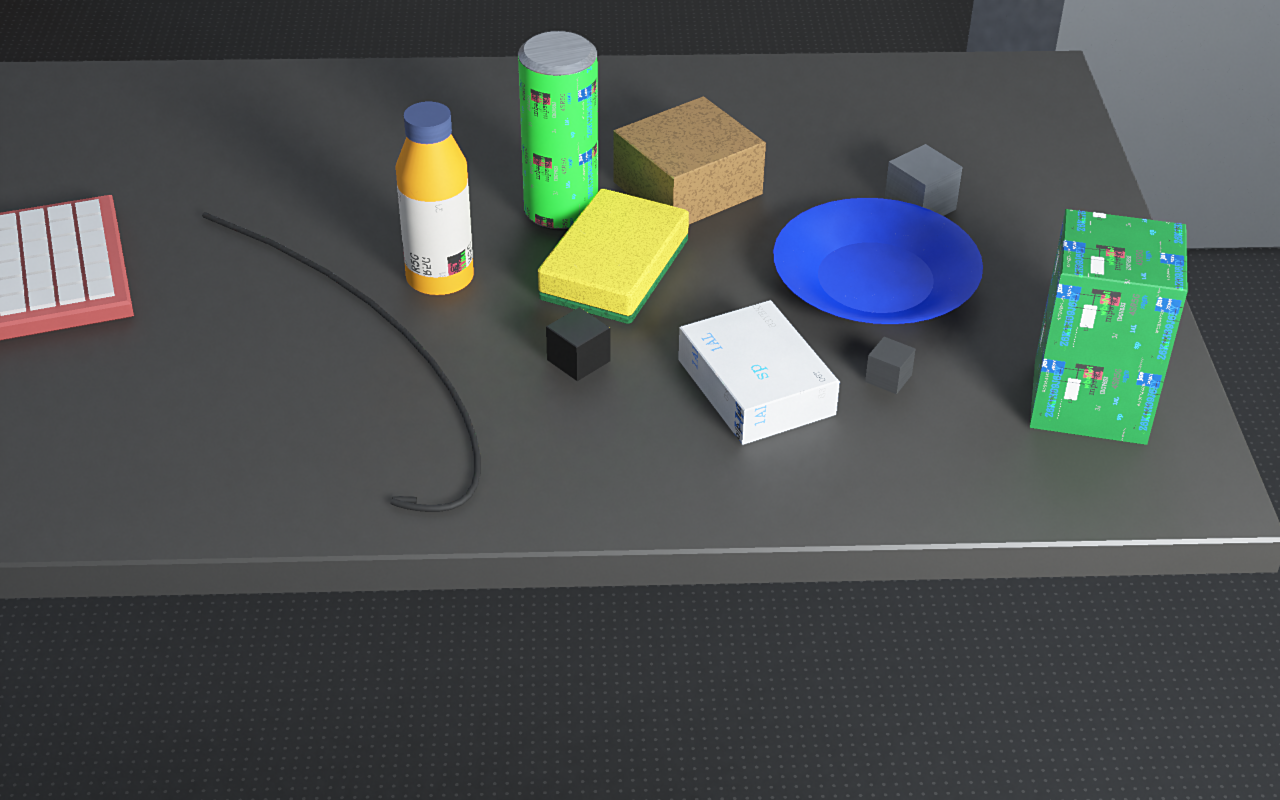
Question: As seen in the photo, which lies farther from the camera: the spot at pixel (1151, 181) or the cube located at (578, 344)?
a: the cube located at (578, 344)
b: the spot at pixel (1151, 181)
Answer: b: the spot at pixel (1151, 181)

Question: What distance separates the spot at pixel (250, 143) from the camera?
a: 4.5 ft
b: 7.7 ft
Answer: a: 4.5 ft

Question: Find the depth of the box located at (1109, 325).
a: 3.6 ft
b: 5.5 ft
c: 8.4 ft
Answer: a: 3.6 ft

Question: How far into the scene is the bottle located at (434, 203), counting from the camera?
a: 3.9 ft
b: 2.3 ft
Answer: a: 3.9 ft

Question: Which is further into the scene, the spot at pixel (188, 305) or the spot at pixel (725, 42)?
a: the spot at pixel (188, 305)
b: the spot at pixel (725, 42)
Answer: b: the spot at pixel (725, 42)

Question: How far is the block located at (924, 180) from where the picture was taken?
a: 4.2 ft
b: 2.4 ft
c: 0.7 ft
d: 1.3 ft
Answer: a: 4.2 ft

Question: distance camera the spot at pixel (476, 110)
a: 4.7 ft
b: 3.1 ft
Answer: a: 4.7 ft

Question: distance from camera to the spot at pixel (867, 262)?
a: 4.2 ft
b: 2.2 ft
Answer: a: 4.2 ft

